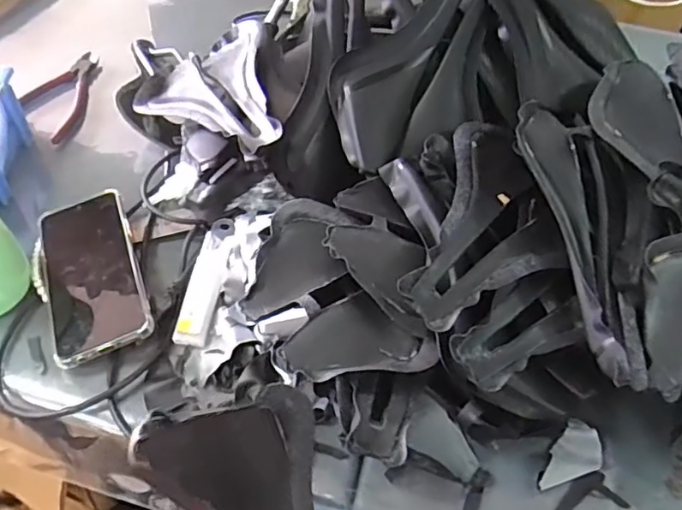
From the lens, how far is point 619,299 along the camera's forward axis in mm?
432

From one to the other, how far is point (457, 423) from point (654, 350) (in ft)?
0.49

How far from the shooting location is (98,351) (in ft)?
1.48

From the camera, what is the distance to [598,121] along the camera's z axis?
1.575 ft

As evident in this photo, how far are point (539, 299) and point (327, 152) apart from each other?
0.731ft

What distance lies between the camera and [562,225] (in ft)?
1.40

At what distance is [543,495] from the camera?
426mm

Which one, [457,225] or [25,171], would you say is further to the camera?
[25,171]

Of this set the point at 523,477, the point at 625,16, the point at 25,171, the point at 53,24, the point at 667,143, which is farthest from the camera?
the point at 625,16

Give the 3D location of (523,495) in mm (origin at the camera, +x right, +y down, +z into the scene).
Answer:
(135, 178, 429)

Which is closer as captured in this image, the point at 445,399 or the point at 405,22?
the point at 445,399

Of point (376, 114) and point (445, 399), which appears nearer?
point (445, 399)

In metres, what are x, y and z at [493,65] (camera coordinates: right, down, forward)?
(0.144, -0.179, 0.545)

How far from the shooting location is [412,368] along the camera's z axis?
15.38 inches

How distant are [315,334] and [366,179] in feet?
0.51

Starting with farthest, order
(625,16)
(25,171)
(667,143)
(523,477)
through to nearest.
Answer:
(625,16) > (25,171) > (667,143) > (523,477)

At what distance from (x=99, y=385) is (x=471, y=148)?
0.35 m

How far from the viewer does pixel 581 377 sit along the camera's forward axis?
42.2 centimetres

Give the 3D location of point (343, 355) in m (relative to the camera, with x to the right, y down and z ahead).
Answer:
(0.001, 0.070, 0.402)

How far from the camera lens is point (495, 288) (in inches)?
16.16

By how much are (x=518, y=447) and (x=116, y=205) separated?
1.337 ft

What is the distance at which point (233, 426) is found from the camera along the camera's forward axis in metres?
0.26

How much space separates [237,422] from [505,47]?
43.7cm
